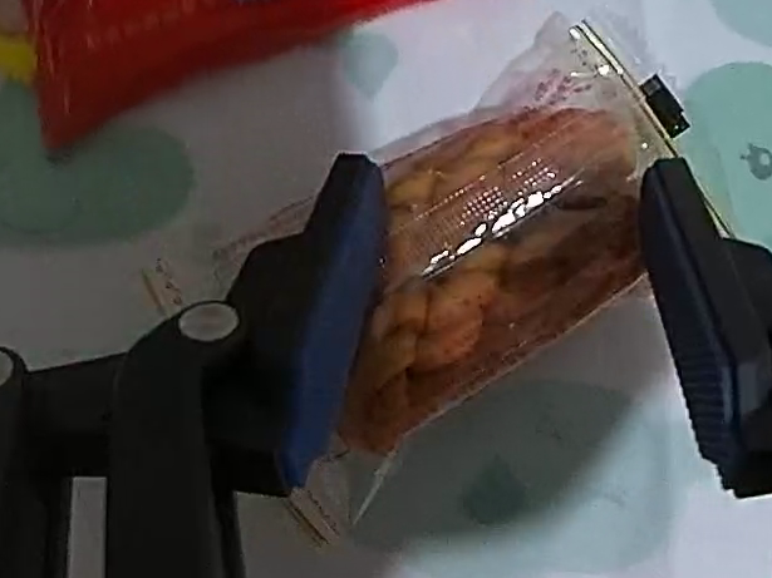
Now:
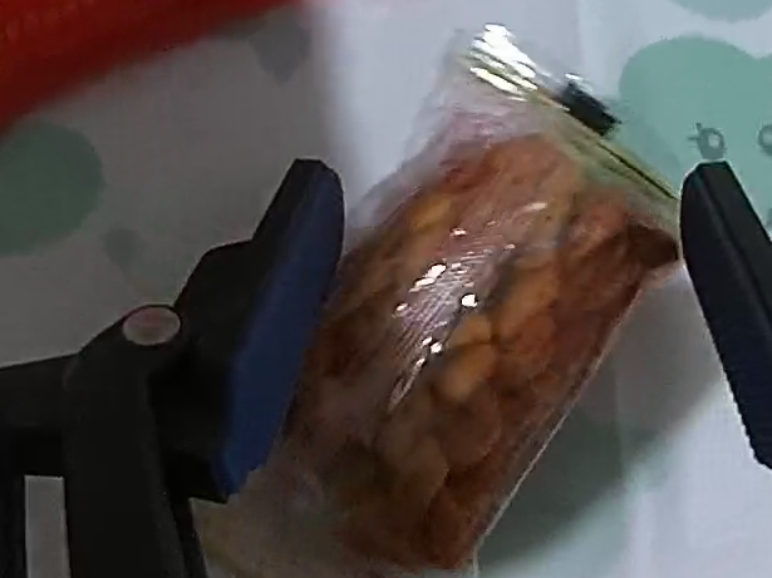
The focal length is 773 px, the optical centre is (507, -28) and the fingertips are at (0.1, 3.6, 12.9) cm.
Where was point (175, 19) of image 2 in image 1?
[269, 29]
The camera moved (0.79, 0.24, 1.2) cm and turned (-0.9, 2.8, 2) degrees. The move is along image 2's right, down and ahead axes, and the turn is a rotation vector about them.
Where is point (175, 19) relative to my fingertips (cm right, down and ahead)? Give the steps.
Same point in image 1: (269, 29)
Lens distortion: too large to triangulate
Estimated depth ~ 13.4 cm
Right of the camera ~ -6.2 cm
Down from the camera ~ 0.9 cm
From the fingertips = (right, down, depth) - fingertips = (-6.2, 0.9, 13.4) - (0.1, 3.6, 12.9) = (-6.3, -2.7, 0.5) cm
Between the fingers? no
